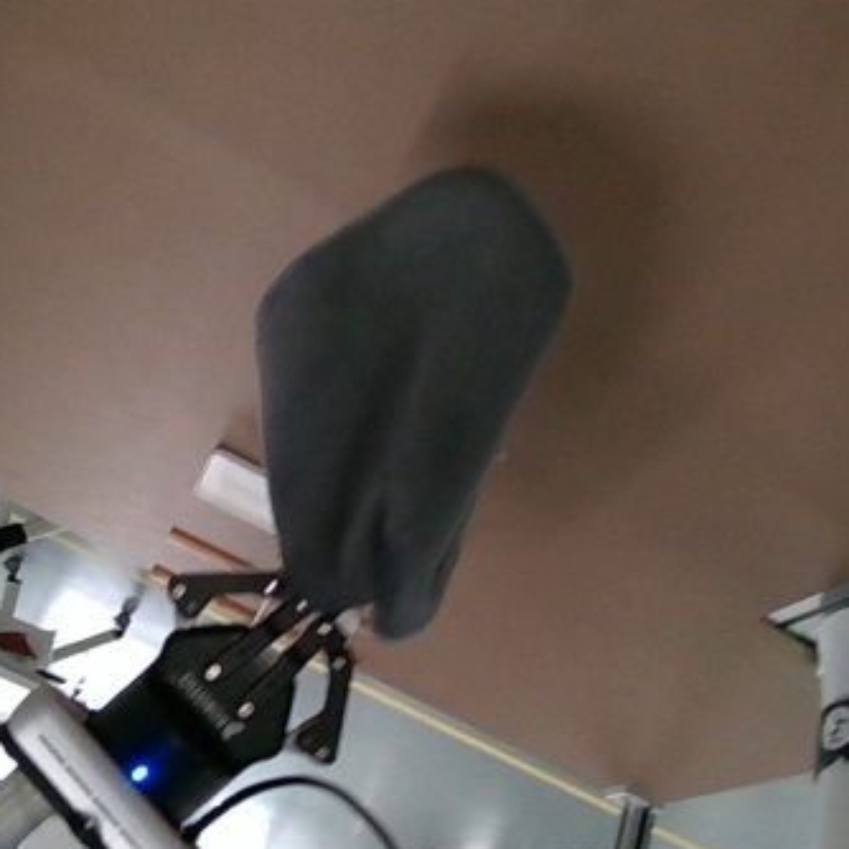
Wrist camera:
The towel — how wide is it in reality?
A. 0.16 metres B. 0.46 metres C. 0.27 metres D. 0.09 metres
Answer: A. 0.16 metres
What would a ruler say the towel is, lengthwise?
A. 0.45 metres B. 0.27 metres
Answer: B. 0.27 metres
